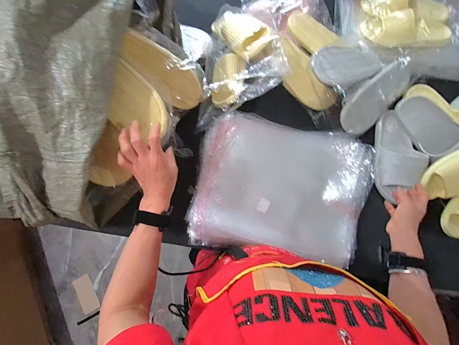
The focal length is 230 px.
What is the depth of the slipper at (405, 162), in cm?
61.4
